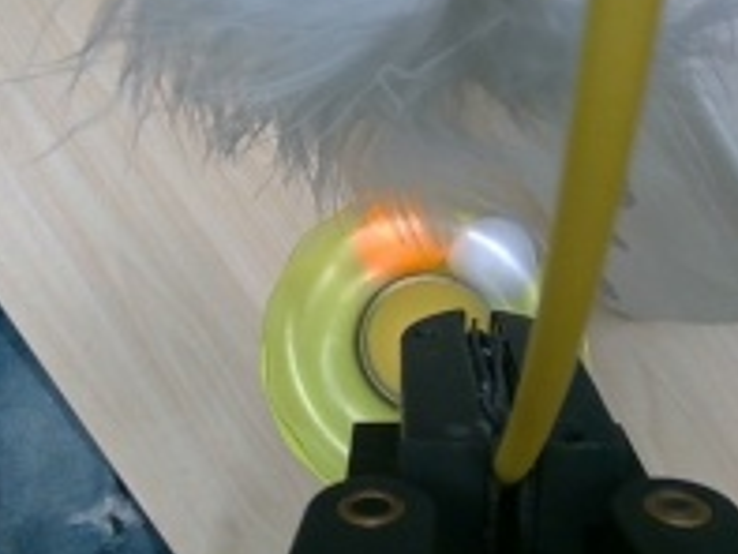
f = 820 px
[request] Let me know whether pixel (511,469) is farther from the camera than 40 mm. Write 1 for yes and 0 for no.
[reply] 1
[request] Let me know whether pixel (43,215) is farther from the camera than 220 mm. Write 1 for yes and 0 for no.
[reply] 1
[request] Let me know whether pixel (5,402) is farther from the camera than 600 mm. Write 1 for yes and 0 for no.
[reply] 0
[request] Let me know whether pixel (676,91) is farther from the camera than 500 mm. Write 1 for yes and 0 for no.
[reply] 0
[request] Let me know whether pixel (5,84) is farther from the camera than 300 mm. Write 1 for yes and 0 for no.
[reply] 1
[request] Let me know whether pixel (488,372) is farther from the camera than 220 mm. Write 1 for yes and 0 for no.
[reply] 0
